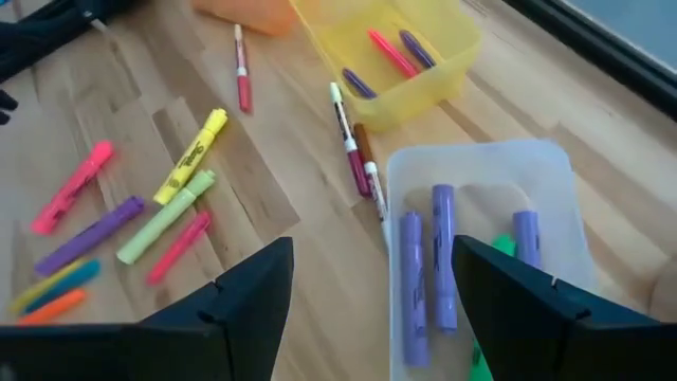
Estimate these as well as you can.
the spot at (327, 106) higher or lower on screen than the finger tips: higher
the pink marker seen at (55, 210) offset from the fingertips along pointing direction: 245 millimetres
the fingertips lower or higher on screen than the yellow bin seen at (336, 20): lower
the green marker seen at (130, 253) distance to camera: 332 millimetres
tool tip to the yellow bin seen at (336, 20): 377 millimetres
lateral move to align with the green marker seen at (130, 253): left: 220 millimetres
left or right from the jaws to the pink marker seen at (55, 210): left
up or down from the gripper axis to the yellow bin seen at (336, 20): up
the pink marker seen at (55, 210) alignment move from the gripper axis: left: 328 millimetres and down: 95 millimetres
